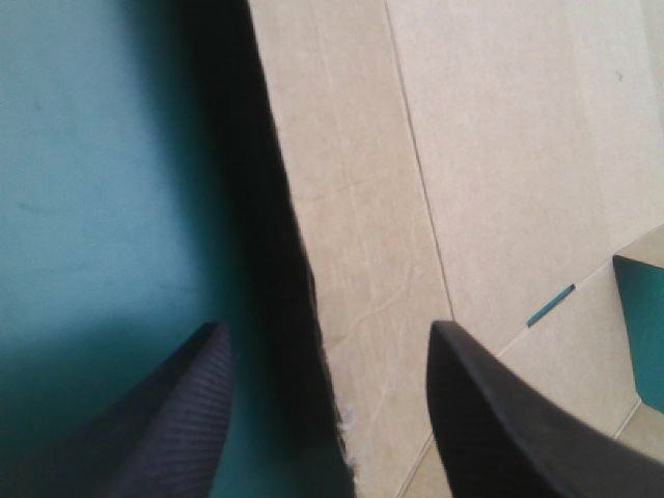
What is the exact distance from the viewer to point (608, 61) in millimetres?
351

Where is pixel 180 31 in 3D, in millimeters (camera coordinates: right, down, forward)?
(-45, -59, 158)

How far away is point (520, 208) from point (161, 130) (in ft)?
0.624

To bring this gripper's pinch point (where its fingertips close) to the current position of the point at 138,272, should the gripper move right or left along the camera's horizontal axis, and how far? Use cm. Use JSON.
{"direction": "left", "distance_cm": 5.6}

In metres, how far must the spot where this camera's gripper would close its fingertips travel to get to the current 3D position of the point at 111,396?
0.064

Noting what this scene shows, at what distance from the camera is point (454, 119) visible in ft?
0.779

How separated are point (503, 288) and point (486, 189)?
0.164ft

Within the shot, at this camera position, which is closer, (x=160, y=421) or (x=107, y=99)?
(x=160, y=421)

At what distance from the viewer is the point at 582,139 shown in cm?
31.9

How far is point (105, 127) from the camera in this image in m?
0.144

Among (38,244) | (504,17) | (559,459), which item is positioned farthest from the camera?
(504,17)

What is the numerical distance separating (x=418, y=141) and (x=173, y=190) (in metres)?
0.109

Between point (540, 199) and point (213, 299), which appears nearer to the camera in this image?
point (213, 299)

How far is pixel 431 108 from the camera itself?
0.744ft

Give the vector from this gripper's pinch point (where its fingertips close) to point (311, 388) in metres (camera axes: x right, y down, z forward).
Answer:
(-0.007, 0.026, 0.058)

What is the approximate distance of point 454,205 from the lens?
0.234m

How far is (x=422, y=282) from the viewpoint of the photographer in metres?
0.209

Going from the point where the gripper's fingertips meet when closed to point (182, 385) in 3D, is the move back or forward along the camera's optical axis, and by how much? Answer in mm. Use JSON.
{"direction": "back", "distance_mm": 33}

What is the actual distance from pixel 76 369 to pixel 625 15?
41.6cm

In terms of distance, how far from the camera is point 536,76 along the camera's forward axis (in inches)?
11.32

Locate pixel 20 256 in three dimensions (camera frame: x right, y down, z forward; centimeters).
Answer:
(-7.7, 0.8, 13.0)

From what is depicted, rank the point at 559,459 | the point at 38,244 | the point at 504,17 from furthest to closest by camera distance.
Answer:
the point at 504,17 → the point at 38,244 → the point at 559,459

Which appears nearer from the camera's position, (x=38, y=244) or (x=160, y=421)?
(x=160, y=421)

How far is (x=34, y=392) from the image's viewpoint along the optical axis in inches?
5.04

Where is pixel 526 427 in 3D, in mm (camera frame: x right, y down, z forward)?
(29, 29, 74)
